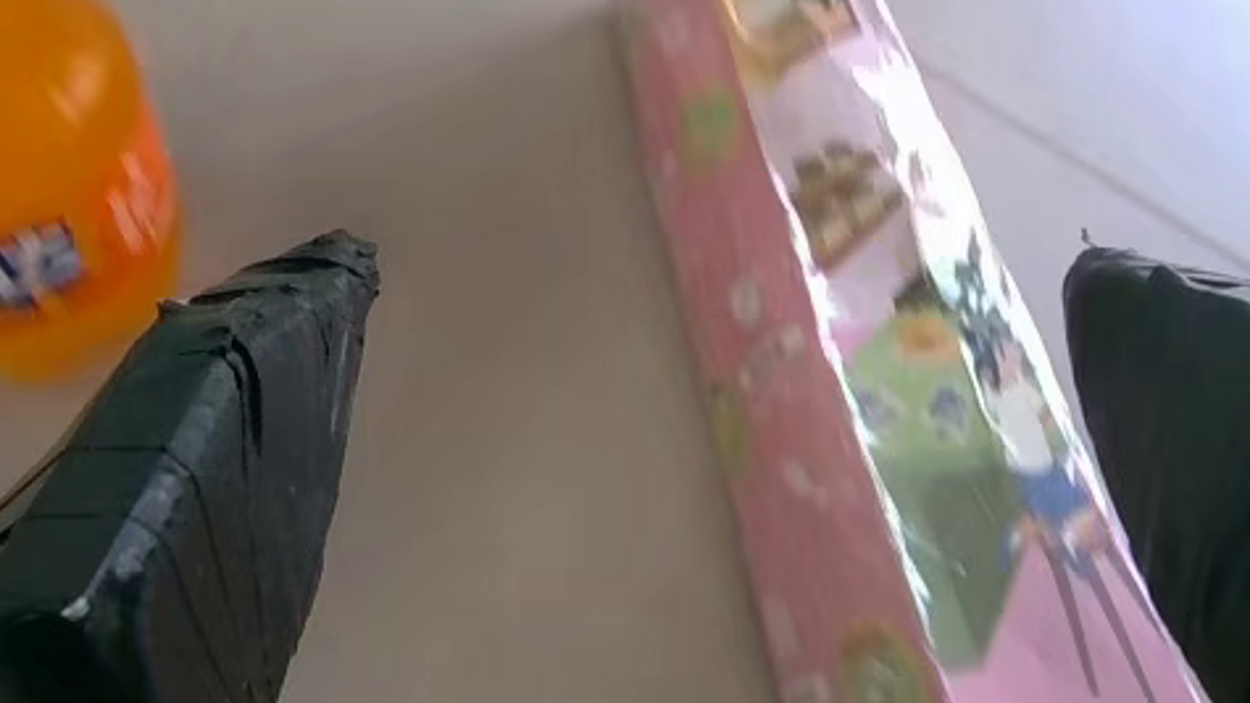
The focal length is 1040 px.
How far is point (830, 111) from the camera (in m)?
0.230
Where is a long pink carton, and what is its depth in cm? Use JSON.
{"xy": [885, 401], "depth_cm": 19.1}
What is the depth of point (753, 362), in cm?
22.4
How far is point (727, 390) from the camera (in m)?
0.235
